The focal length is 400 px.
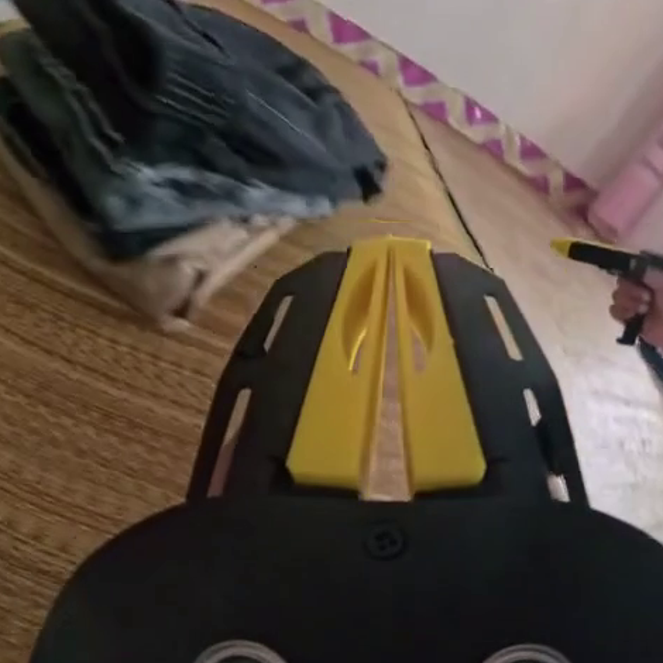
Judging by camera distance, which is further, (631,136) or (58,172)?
(631,136)

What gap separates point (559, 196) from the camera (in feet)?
10.250

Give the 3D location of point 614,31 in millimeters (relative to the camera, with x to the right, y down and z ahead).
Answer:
(2222, -2284, 1982)

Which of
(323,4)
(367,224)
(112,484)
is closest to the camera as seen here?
(112,484)

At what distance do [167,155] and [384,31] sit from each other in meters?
2.644

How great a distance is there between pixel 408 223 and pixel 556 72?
2.649m

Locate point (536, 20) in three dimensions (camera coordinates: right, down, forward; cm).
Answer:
(148.5, -224.8, 204.5)

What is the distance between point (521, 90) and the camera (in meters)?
2.486

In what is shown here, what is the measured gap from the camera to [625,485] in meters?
0.727

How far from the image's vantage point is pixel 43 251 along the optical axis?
0.478m

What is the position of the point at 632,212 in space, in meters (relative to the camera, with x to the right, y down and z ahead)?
(2.634, -0.929, 2.718)

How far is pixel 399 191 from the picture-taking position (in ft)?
3.850

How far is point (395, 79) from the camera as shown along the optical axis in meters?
2.468

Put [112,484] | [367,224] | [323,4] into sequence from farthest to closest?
[323,4], [367,224], [112,484]

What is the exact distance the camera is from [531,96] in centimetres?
251.4

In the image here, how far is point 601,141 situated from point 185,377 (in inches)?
149.63

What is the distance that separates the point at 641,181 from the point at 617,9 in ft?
4.908

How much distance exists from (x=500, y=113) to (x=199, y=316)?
3.090m

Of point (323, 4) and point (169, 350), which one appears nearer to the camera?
point (169, 350)

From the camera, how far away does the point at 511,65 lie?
7.689 feet

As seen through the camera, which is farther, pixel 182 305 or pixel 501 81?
pixel 501 81

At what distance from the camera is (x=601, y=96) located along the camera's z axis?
2.415 meters

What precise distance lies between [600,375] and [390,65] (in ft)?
8.193
